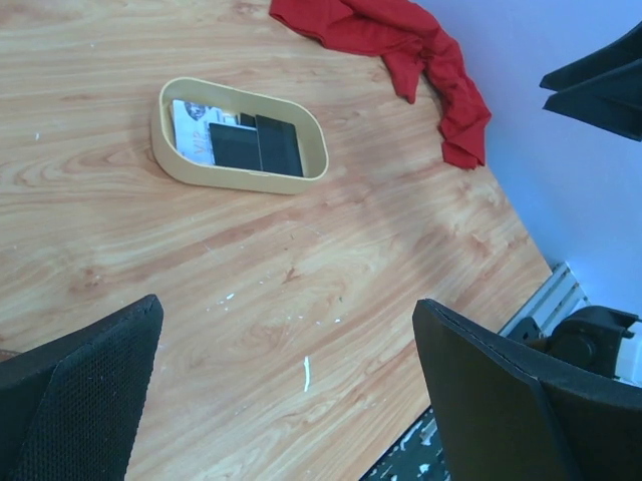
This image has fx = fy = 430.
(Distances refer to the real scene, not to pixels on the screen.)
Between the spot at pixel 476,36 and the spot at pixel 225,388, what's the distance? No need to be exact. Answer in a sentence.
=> A straight line from the spot at pixel 476,36 to the spot at pixel 225,388 would be 746 millimeters long.
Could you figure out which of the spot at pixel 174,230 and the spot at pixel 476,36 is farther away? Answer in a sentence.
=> Out of the spot at pixel 174,230 and the spot at pixel 476,36, the one further from the camera is the spot at pixel 476,36.
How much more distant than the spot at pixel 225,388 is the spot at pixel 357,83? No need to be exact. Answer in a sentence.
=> Measured from the camera, the spot at pixel 357,83 sits behind the spot at pixel 225,388 by 293 millimeters.
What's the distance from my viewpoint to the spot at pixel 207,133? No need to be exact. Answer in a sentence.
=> The depth at the spot at pixel 207,133 is 442 millimeters.
